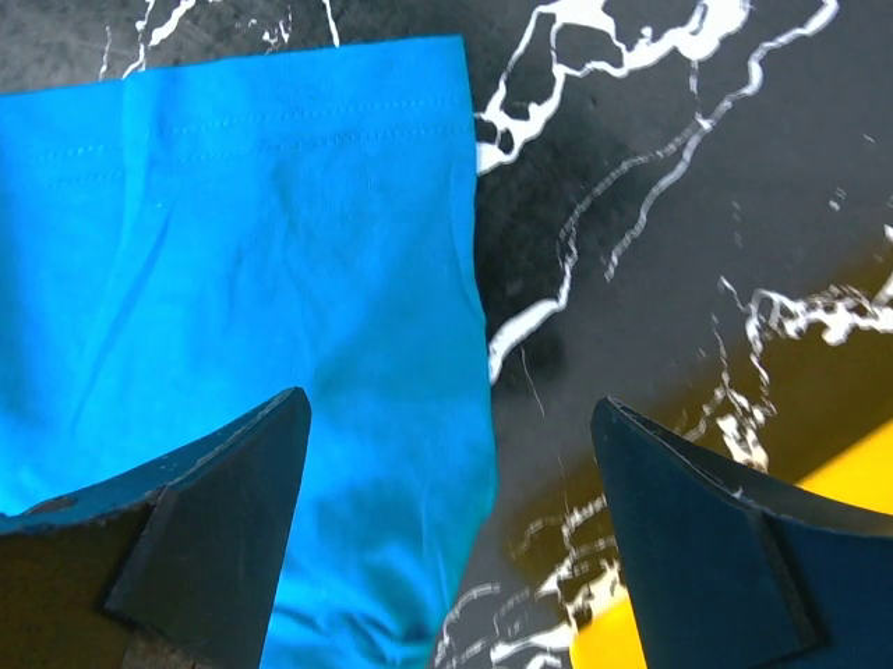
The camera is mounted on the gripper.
Which side of the fingers is the teal-blue soft cloth t-shirt at (233, 230) on, and how far over? (in millimetres) Answer: 55 mm left
